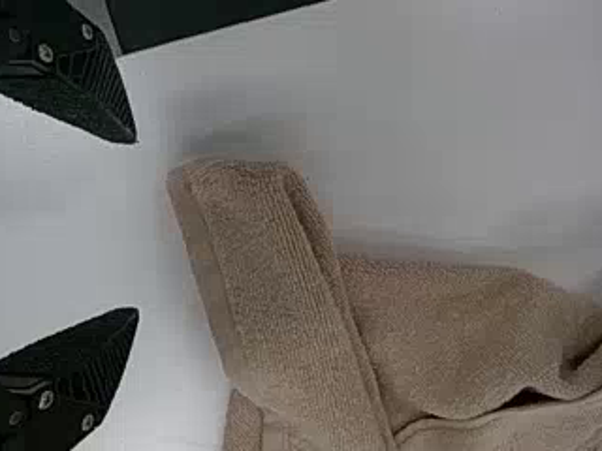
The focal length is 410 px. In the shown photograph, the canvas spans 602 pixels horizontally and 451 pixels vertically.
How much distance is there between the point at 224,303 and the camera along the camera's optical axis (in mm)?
216

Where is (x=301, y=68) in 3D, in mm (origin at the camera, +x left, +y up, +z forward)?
(0, 89, 231)

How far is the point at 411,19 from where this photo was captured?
0.232m

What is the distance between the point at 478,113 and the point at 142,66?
19.6 cm

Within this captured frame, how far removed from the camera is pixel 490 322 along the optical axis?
250mm

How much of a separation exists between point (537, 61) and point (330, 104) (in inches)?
5.00

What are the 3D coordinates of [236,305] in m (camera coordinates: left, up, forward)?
(0.034, -0.042, 0.214)

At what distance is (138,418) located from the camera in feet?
0.873

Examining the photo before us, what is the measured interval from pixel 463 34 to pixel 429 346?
0.603 ft

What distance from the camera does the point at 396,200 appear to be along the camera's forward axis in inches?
9.82

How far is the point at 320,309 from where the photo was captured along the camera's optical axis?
21.0cm

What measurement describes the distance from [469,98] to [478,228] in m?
0.079

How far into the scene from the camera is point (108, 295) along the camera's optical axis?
246 mm

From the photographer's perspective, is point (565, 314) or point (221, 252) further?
point (565, 314)

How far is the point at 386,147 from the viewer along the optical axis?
242 mm

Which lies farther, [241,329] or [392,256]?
[392,256]

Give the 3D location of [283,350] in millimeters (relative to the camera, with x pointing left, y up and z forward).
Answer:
(9, -64, 210)

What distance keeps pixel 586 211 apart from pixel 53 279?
13.13 inches

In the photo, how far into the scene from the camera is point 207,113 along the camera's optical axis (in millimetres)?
231

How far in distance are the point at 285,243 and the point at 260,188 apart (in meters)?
0.030
